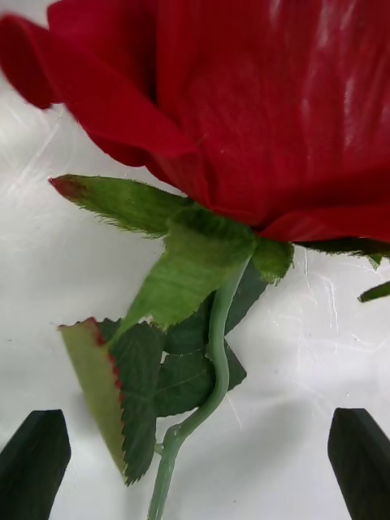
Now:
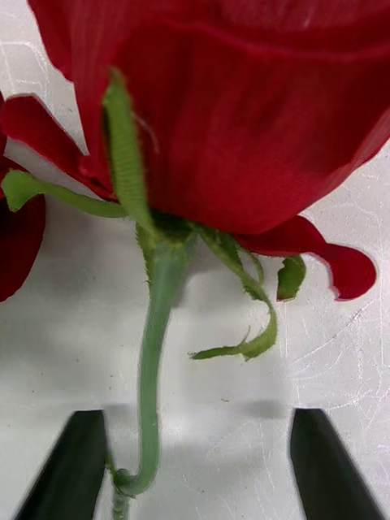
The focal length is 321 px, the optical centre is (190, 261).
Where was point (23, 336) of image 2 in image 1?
out of view
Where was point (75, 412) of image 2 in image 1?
on the gripper
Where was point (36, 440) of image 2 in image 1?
out of view
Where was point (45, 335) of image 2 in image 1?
out of view
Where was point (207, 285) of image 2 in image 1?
out of view
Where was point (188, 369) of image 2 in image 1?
out of view
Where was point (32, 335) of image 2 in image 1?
out of view
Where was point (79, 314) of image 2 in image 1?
out of view
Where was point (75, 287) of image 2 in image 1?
out of view
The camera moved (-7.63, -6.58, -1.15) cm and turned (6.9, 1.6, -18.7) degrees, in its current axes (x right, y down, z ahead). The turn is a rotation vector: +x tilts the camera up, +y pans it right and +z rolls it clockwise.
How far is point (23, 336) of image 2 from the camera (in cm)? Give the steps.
Match in image 1: out of view, so can't triangulate
Estimated depth: about 10.6 cm
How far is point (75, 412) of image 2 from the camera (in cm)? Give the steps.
Match in image 1: it moves with the camera, so can't triangulate
Estimated depth: about 10.6 cm
